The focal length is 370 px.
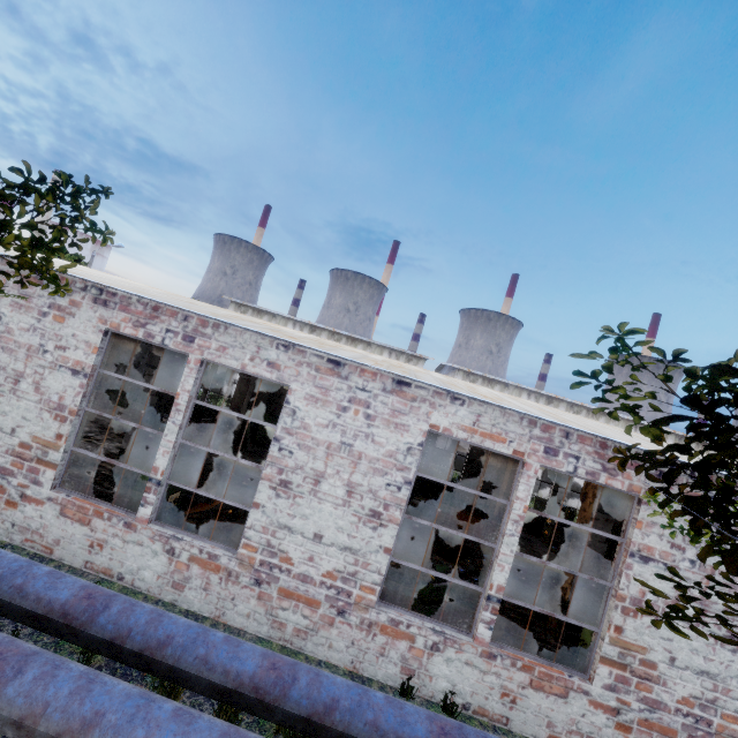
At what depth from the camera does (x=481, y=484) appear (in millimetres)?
18125

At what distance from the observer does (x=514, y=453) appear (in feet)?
20.7

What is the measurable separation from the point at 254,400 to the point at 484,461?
39.7 feet

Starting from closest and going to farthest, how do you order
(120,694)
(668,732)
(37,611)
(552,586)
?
(120,694)
(37,611)
(668,732)
(552,586)

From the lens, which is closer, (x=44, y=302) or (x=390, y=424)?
(x=390, y=424)

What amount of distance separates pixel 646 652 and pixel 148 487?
349 inches

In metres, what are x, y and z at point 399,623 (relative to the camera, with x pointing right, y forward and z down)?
(0.52, 6.25, 4.30)

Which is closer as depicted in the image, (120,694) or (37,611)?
(120,694)

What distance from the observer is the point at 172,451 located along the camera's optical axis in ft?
22.1

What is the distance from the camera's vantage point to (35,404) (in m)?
6.91

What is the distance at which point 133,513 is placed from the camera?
268 inches

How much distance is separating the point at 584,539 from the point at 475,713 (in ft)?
15.8

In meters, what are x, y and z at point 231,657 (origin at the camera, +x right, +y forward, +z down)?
(-1.58, 4.24, 3.32)

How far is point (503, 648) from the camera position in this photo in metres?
6.23

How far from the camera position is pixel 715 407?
2186mm

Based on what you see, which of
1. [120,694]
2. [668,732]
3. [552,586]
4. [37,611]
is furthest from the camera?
[552,586]

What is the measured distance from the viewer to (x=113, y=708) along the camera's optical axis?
330cm

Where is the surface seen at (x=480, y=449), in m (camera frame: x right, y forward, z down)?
(5.51, 18.28, 3.97)

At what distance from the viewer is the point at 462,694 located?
241 inches

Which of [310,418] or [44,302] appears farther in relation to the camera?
[44,302]

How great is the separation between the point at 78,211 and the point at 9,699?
5445mm

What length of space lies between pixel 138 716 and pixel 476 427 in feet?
17.7

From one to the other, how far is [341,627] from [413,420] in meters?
3.74
